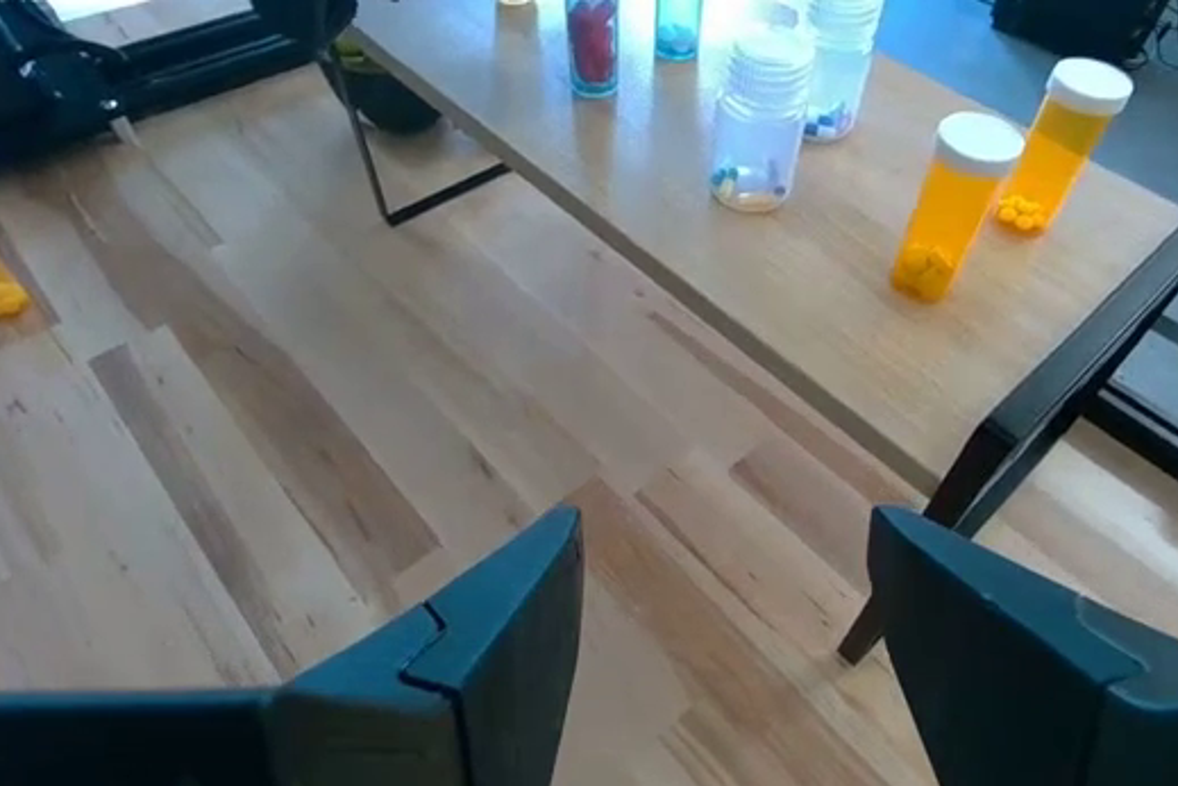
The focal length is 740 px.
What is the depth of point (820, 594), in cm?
35.4
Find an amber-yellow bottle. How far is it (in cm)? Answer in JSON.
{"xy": [979, 144], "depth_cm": 22.5}
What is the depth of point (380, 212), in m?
0.502
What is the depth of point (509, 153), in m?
0.317
